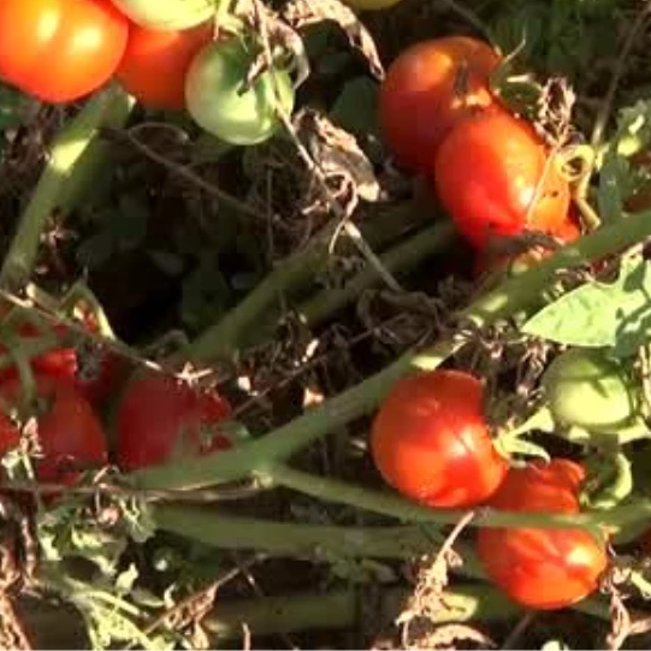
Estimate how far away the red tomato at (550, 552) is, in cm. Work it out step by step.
Endpoints: (542, 462), (542, 610)
Real size ≈ 8.0 cm
Size in pixels = 610 − 462 = 148 px
Focal length ≈ 2060 px
Depth = focal length × real size ÷ size in pixels = 2060 × 8.0 ÷ 148 = 111.4 cm
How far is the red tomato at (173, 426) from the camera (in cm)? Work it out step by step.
Endpoints: (115, 418), (230, 418)
Real size ≈ 6.8 cm
Size in pixels = 230 − 115 = 115 px
Depth = focal length × real size ÷ size in pixels = 2060 × 6.8 ÷ 115 = 121.8 cm
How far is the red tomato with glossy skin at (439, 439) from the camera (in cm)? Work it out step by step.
Endpoints: (372, 458), (507, 458)
Real size ≈ 7.1 cm
Size in pixels = 507 − 372 = 135 px
Depth = focal length × real size ÷ size in pixels = 2060 × 7.1 ÷ 135 = 108.3 cm
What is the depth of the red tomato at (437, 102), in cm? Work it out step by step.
Endpoints: (490, 44), (390, 153)
Real size ≈ 8.8 cm
Size in pixels = √((490 − 390)² + (153 − 44)²) = 148 px
Depth = focal length × real size ÷ size in pixels = 2060 × 8.8 ÷ 148 = 122.5 cm
